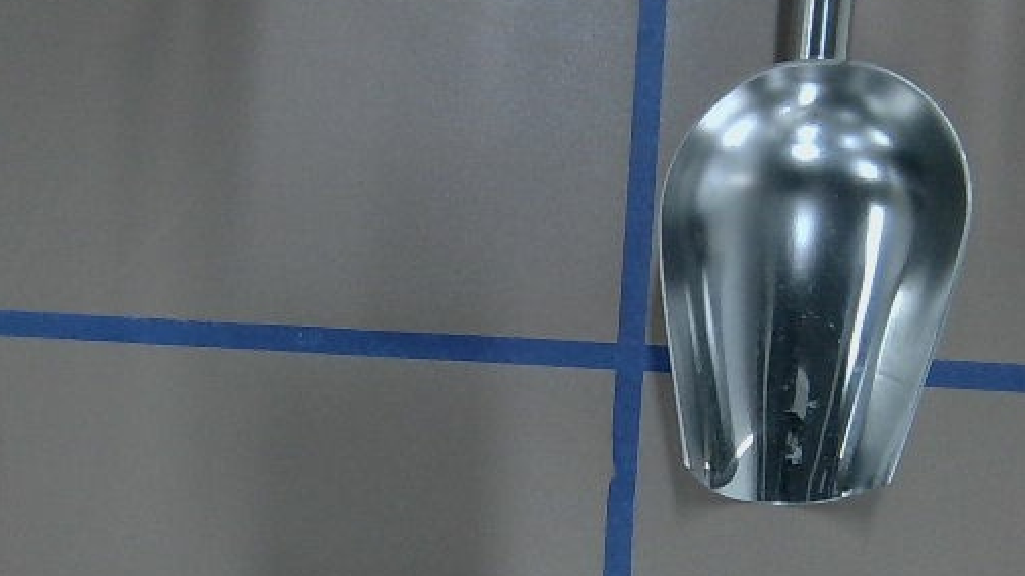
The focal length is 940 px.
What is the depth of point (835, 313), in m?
0.303
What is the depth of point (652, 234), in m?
0.344
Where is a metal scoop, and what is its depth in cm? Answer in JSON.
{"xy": [816, 293], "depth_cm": 30.3}
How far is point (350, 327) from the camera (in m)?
0.353
